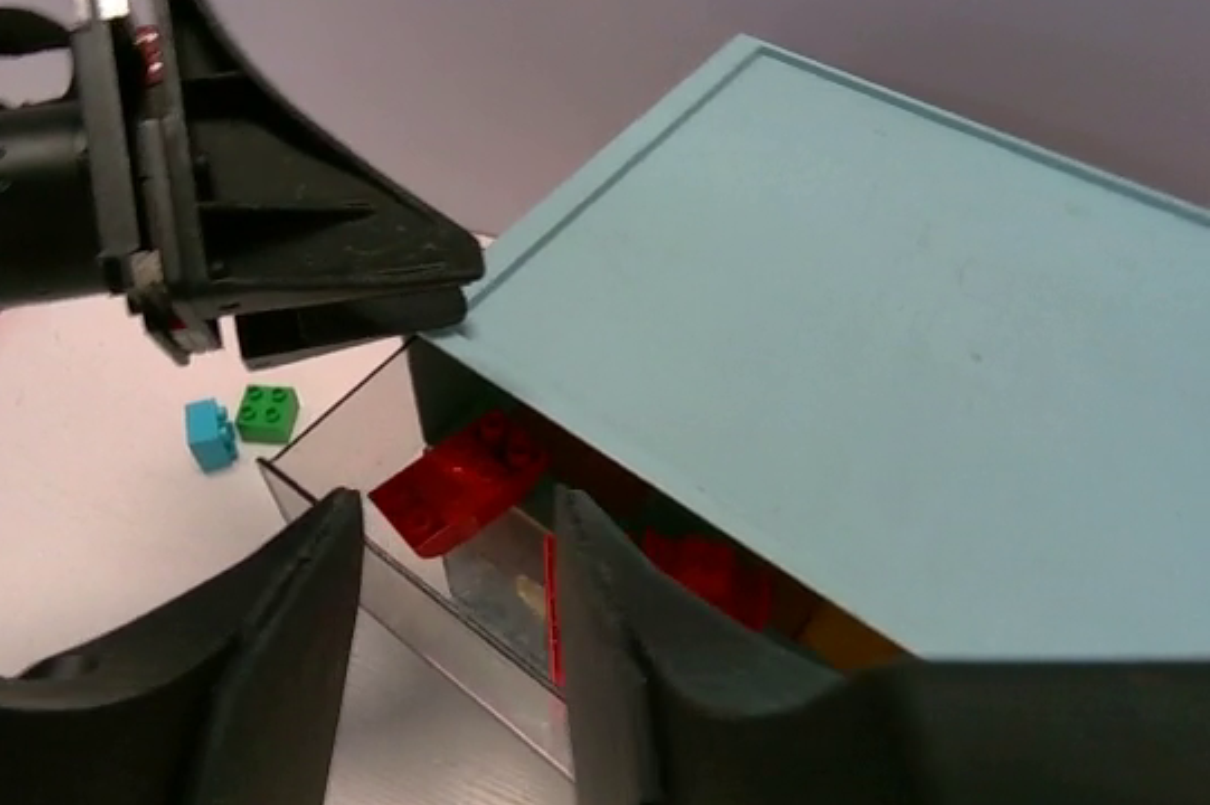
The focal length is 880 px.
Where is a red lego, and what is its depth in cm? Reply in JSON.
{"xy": [466, 479], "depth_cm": 33.5}
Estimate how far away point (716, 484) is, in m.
0.268
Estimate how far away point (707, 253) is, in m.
0.328
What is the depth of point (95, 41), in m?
0.234
